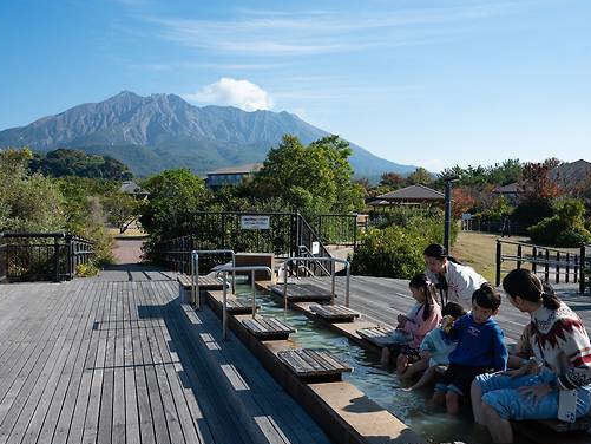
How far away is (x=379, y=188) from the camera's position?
68053 mm

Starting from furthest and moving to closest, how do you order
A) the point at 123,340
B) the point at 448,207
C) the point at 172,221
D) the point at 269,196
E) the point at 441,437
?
the point at 269,196
the point at 172,221
the point at 448,207
the point at 123,340
the point at 441,437

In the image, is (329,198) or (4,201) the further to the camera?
(329,198)

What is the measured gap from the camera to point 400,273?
50.1ft

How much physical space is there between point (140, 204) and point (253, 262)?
40.3 m

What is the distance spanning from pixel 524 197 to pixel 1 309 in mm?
45593

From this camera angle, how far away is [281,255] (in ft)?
53.1

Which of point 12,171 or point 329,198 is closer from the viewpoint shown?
point 12,171

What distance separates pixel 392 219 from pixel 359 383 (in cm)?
2143

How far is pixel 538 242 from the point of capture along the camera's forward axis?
36.3 m

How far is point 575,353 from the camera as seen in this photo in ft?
10.8

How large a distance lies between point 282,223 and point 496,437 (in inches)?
543

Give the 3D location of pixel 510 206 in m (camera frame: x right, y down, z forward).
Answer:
(19.80, -1.46, 55.19)

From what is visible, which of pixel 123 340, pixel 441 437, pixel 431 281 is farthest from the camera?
pixel 123 340

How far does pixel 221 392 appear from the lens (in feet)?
16.9

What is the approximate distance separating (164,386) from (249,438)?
1.44 meters

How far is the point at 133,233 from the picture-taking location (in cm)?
5801

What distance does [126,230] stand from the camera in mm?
61949

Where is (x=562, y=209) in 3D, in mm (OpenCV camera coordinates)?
(16046, -740, 36072)

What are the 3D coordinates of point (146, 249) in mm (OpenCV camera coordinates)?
(-5831, 1089, 23164)

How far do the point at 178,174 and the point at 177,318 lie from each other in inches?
2356

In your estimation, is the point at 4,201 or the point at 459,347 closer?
the point at 459,347

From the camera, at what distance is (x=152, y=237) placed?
22614 millimetres
